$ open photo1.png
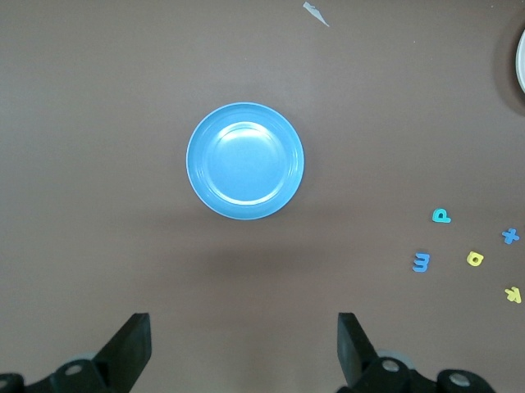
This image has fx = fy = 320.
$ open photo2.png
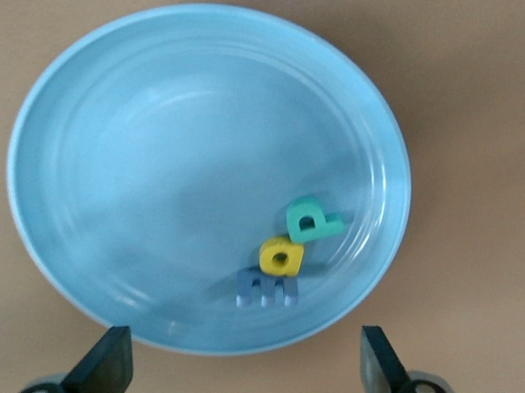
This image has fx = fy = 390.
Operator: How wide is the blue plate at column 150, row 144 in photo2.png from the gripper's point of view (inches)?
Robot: Close to 7.6 inches.
